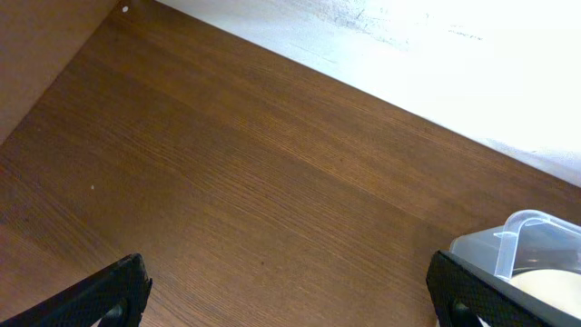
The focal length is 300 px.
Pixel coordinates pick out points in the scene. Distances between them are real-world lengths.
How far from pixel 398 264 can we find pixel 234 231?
22.9 centimetres

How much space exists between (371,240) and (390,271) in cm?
4.7

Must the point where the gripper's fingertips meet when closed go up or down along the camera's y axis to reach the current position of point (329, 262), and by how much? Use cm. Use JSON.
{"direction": "down", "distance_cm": 10.1}

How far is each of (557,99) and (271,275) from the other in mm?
394

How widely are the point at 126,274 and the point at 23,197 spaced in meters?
0.486

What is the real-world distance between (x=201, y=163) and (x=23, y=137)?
0.283 metres

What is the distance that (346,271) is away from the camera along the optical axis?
0.398m

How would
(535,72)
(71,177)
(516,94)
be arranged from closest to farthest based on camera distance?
(535,72), (516,94), (71,177)

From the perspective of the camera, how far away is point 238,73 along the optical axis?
482mm

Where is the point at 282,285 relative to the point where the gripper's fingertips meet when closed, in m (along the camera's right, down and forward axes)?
(-0.011, 0.129, 0.298)

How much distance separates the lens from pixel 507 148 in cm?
42.8

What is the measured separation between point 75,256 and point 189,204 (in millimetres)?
168

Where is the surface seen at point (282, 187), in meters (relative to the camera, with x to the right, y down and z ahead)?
(-0.013, 0.034, 0.430)

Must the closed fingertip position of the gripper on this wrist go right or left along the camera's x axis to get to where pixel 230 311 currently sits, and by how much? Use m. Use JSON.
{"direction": "left", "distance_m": 0.080}

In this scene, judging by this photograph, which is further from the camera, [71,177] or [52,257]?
[71,177]

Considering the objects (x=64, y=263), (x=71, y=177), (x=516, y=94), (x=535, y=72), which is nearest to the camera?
(x=535, y=72)

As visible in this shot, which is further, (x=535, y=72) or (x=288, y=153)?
(x=288, y=153)

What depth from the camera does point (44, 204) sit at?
0.422 m

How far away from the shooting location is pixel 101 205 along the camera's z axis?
422 mm

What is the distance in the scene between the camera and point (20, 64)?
1.392 ft

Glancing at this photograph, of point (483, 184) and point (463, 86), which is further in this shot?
point (483, 184)

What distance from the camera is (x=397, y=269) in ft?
1.308

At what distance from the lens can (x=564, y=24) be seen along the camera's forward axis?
0.252 metres

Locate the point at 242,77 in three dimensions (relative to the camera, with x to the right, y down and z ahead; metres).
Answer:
(-0.079, -0.141, 0.480)

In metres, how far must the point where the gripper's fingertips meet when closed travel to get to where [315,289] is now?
0.327

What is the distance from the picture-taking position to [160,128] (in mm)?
455

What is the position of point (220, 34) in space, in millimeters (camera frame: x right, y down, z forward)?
(-122, -221, 502)
